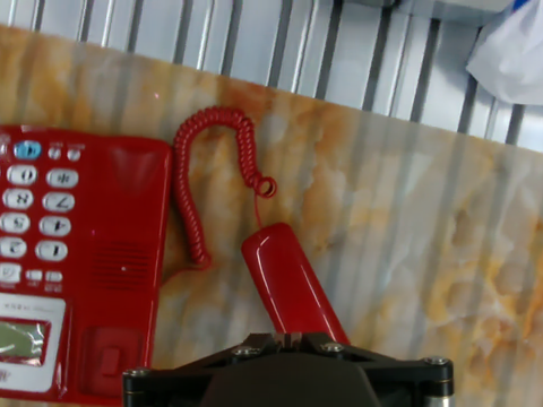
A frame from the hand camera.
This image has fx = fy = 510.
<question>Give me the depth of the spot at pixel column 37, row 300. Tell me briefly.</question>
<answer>Close to 38.4 centimetres.</answer>
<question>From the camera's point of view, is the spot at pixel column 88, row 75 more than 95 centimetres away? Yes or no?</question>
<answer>no</answer>
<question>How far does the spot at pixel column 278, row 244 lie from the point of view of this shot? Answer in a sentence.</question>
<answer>The camera is 40.6 centimetres from the spot at pixel column 278, row 244.</answer>
